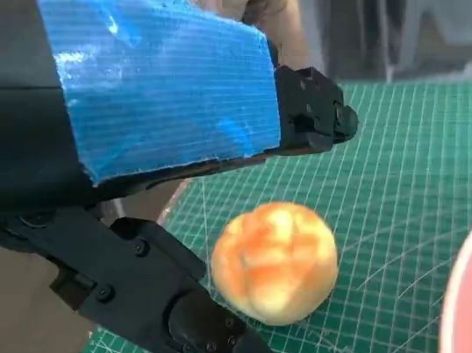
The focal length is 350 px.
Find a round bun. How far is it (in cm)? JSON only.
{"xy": [276, 261], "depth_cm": 18.9}
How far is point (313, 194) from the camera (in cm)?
27.3
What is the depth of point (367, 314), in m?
0.20
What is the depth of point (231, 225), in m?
0.22
